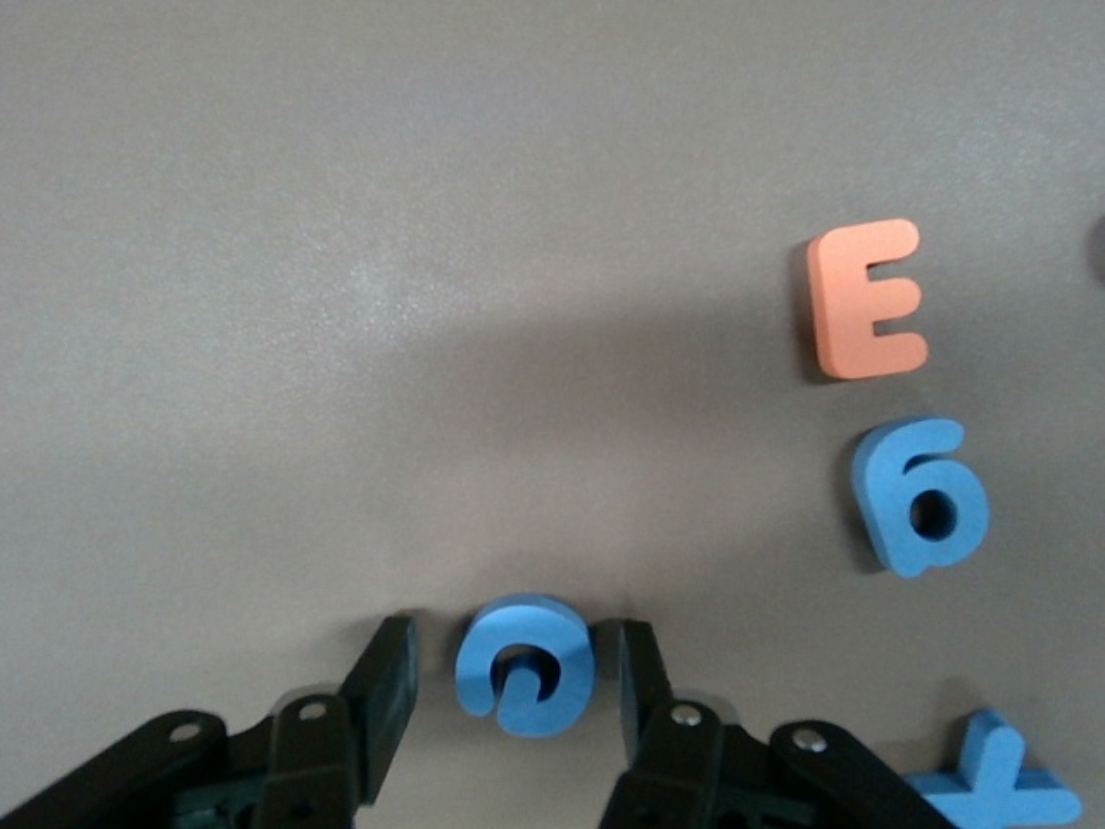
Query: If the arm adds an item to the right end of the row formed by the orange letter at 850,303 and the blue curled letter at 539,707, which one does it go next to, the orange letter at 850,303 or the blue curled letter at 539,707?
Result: the orange letter
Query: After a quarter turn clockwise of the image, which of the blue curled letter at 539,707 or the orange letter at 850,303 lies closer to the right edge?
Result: the orange letter
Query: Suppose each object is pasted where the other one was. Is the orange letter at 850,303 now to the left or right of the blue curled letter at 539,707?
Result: left
